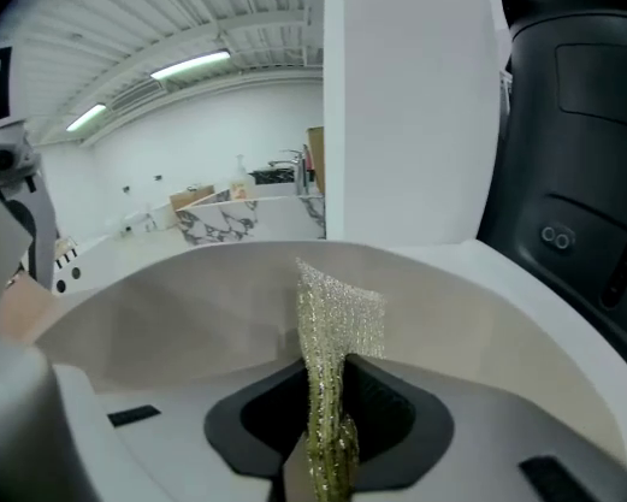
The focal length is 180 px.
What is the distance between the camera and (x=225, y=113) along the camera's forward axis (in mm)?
2963

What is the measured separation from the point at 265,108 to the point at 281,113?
310mm

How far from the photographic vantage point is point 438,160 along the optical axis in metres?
0.193

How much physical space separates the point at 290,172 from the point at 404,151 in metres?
1.209

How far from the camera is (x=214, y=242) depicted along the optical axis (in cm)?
55.1

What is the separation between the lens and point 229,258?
124 mm

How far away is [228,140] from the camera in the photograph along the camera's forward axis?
3.214 meters

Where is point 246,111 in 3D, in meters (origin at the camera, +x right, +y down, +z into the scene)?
(-1.311, -2.658, 2.983)

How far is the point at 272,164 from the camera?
1390mm

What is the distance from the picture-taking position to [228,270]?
12.4 cm

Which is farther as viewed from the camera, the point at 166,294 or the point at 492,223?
the point at 492,223

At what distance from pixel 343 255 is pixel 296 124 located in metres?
3.890

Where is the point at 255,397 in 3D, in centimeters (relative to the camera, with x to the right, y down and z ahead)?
(-2.3, 5.4, 5.5)

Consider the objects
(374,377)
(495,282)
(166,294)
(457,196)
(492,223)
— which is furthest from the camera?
(492,223)

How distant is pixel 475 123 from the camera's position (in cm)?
16.7

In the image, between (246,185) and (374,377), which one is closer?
(374,377)

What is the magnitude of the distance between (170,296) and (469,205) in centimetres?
36.4

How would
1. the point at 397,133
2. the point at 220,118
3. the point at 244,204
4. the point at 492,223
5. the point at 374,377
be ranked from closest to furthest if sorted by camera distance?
the point at 374,377 → the point at 397,133 → the point at 492,223 → the point at 244,204 → the point at 220,118

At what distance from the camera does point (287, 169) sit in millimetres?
1272

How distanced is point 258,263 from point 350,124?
174 millimetres

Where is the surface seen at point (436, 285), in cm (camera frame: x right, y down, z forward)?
(8.7, 2.4, 11.2)

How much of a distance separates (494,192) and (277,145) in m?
3.799

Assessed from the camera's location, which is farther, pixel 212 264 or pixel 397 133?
pixel 397 133
